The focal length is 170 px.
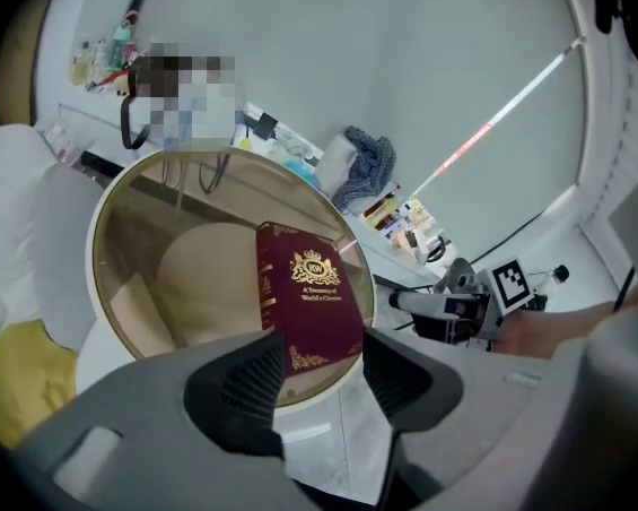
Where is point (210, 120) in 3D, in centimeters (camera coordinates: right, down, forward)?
(-36.6, -43.5, 41.8)

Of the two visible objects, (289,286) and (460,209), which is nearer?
(289,286)

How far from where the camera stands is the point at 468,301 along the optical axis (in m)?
0.168

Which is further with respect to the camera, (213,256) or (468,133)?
(468,133)

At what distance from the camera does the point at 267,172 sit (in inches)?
21.19

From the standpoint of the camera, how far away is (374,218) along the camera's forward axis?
33.36 inches

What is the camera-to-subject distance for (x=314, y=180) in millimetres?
700

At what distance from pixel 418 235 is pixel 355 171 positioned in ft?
2.425

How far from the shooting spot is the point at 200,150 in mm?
346

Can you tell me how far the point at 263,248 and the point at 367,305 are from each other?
29.0 centimetres

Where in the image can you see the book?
[311,297]

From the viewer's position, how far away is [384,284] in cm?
136.6

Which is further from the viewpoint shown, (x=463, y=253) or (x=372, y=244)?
(x=463, y=253)

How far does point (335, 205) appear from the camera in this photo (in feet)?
2.313

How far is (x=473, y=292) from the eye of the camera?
0.175 metres

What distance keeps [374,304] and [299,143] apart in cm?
65.5

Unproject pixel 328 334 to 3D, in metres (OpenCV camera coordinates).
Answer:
(0.011, 0.108, 0.225)

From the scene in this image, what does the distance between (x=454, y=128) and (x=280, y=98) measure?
0.848 meters
